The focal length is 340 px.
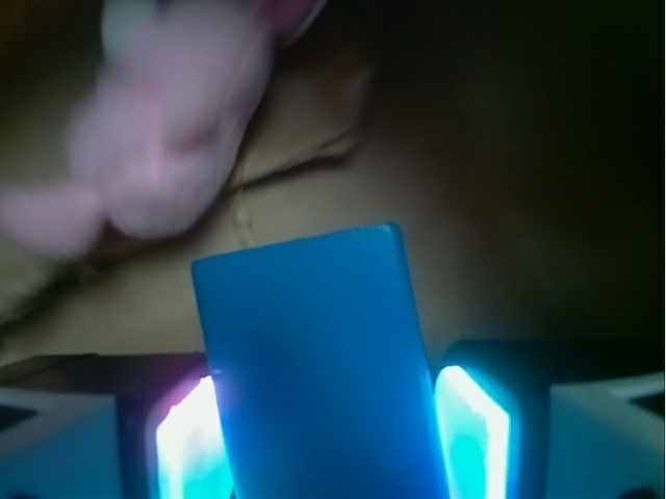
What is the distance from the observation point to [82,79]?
0.365 ft

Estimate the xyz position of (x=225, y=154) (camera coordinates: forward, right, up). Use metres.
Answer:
(0.090, -0.024, 0.026)

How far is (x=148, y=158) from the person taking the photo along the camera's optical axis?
78 millimetres

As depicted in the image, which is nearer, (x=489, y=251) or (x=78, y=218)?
(x=78, y=218)

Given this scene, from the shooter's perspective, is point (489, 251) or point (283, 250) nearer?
point (283, 250)

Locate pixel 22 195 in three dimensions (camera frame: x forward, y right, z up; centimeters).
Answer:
(7.3, -6.7, 1.3)

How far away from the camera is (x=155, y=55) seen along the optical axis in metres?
0.076

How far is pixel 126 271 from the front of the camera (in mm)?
111

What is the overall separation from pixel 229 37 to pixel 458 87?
0.072 m

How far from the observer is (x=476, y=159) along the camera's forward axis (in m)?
0.110

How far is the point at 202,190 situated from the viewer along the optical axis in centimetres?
8.8

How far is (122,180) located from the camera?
0.078m

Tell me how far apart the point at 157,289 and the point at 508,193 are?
0.391 feet

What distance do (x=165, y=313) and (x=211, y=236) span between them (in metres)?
0.030

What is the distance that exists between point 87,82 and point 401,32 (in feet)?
0.351

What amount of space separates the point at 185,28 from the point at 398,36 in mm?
67

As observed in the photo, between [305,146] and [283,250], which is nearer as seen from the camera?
[283,250]

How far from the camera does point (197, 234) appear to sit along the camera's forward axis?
0.115m

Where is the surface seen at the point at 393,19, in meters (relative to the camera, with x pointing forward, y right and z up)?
(0.105, 0.025, 0.075)

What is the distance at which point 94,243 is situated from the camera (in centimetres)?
8.3
